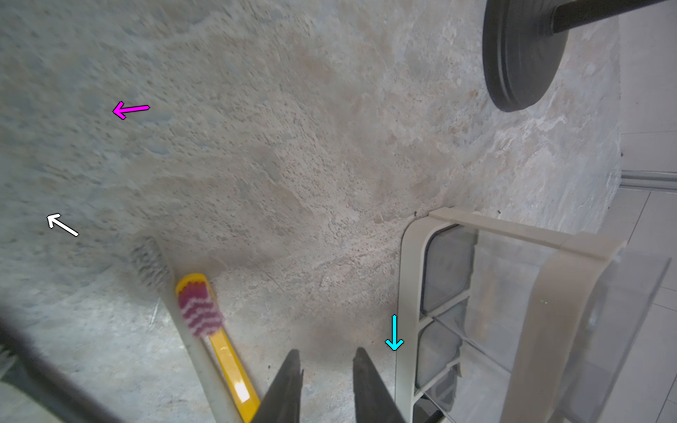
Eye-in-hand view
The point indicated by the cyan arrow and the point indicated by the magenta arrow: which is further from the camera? point indicated by the cyan arrow
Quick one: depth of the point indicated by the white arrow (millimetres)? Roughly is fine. 77
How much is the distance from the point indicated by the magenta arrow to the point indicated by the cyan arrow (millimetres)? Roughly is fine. 226
